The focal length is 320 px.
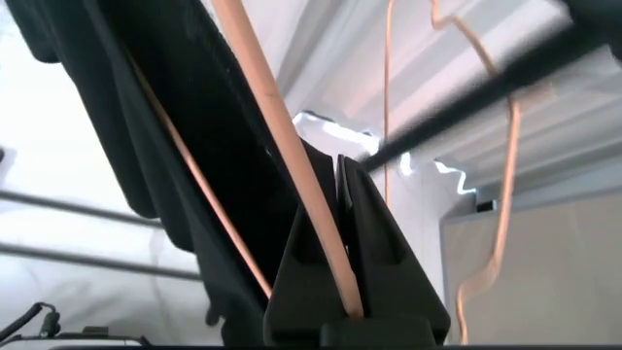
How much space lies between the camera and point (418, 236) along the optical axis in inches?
56.25

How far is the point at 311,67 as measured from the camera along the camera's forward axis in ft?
3.34

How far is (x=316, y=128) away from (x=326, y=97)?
17.5 cm

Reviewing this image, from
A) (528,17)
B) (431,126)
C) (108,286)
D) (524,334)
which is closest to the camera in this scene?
(431,126)

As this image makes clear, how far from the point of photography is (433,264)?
4.645 ft

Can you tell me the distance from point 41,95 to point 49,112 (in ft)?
0.20

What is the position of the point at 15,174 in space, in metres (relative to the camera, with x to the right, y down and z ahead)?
(-0.858, -0.002, 0.908)

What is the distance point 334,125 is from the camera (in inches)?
55.81

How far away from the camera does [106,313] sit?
893mm

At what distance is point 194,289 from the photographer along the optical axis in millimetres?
1003

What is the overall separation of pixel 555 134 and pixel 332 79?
875mm

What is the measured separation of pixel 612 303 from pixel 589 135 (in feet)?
1.89

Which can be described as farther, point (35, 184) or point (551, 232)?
point (551, 232)

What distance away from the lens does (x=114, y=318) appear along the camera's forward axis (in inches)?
35.31

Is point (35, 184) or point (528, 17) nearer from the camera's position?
point (528, 17)

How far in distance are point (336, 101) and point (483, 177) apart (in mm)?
860

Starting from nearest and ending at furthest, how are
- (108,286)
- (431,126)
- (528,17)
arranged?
(431,126) < (528,17) < (108,286)

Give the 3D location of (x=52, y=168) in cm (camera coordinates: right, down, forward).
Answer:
(-78.0, -2.0, 95.0)

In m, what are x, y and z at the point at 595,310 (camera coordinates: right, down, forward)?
(0.871, 0.411, 0.942)

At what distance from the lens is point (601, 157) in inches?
44.82

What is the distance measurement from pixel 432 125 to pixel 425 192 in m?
1.39

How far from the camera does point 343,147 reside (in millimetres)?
1409
